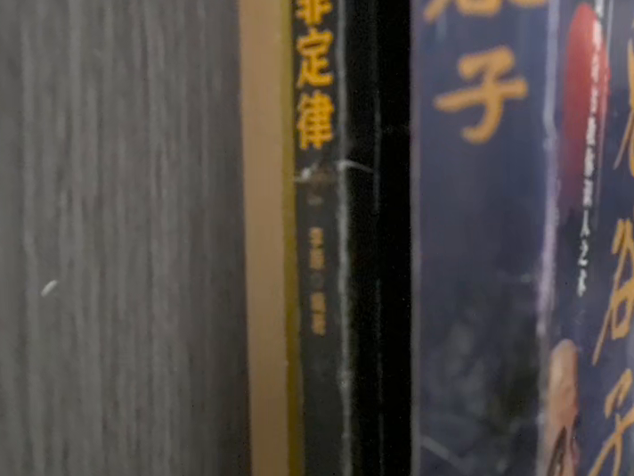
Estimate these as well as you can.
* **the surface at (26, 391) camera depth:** 12.6cm
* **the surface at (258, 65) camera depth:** 11.7cm
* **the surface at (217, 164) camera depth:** 14.9cm
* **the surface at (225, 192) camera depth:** 15.0cm
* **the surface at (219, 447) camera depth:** 15.0cm
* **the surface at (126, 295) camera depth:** 13.7cm
